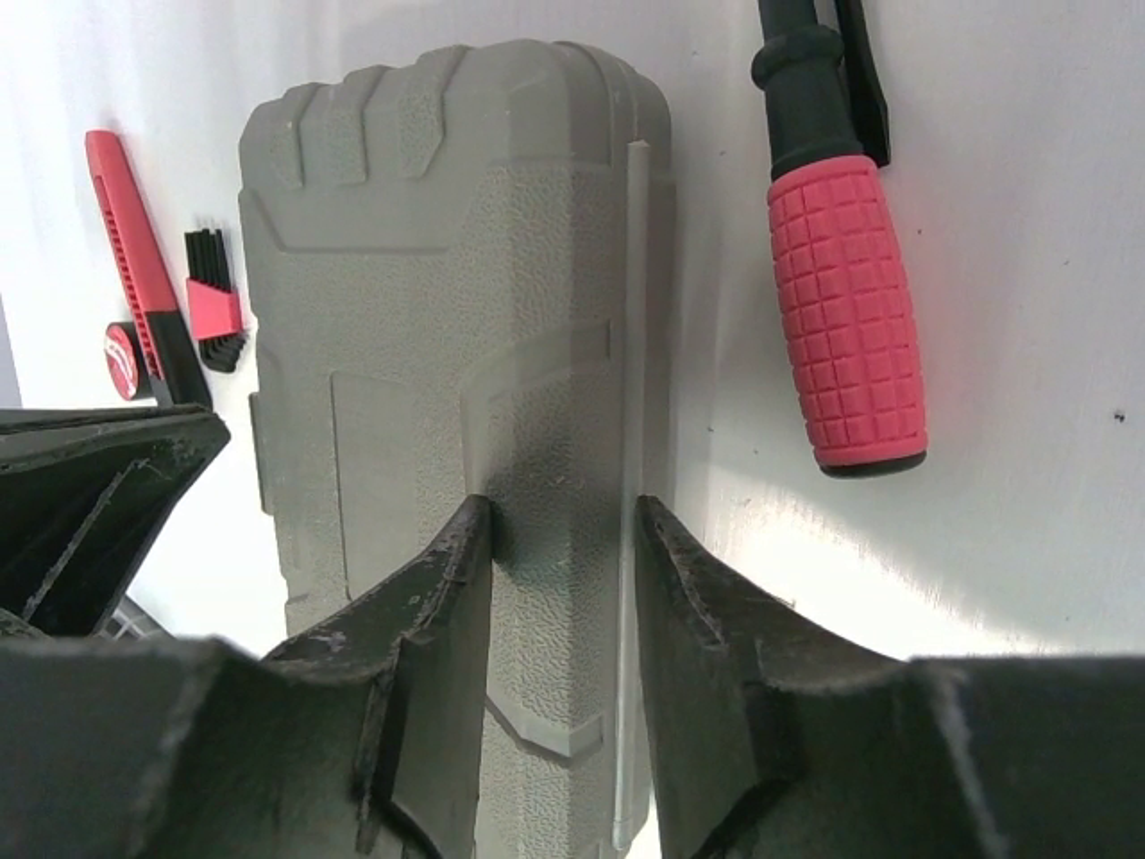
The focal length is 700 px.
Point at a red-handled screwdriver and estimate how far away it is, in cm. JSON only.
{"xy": [845, 299], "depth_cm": 12.0}
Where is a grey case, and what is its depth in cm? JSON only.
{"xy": [458, 215], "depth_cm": 13.5}
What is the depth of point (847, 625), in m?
0.152
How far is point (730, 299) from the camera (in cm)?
15.3
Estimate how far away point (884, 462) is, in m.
0.121
